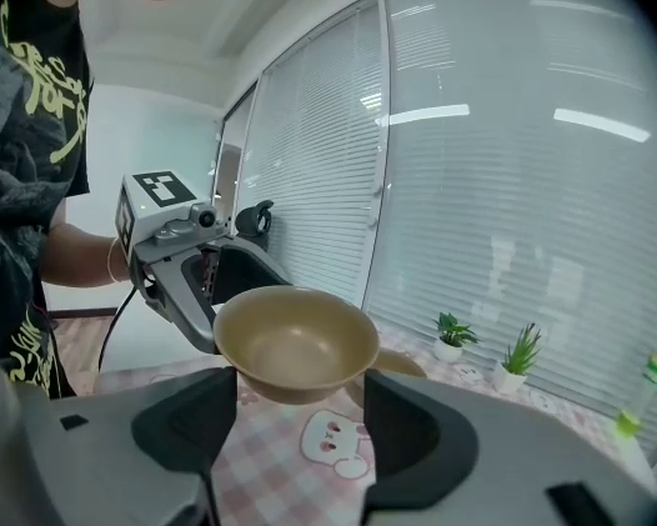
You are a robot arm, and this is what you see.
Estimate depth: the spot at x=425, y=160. 47.6 cm
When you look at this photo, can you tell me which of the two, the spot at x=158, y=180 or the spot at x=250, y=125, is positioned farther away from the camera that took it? The spot at x=250, y=125
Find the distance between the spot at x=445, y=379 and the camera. 29.1 cm
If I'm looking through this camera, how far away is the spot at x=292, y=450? 13.2 cm
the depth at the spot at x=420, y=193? 49.0 cm
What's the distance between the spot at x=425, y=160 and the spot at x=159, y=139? 229.8 cm
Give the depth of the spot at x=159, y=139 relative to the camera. 126.6 cm
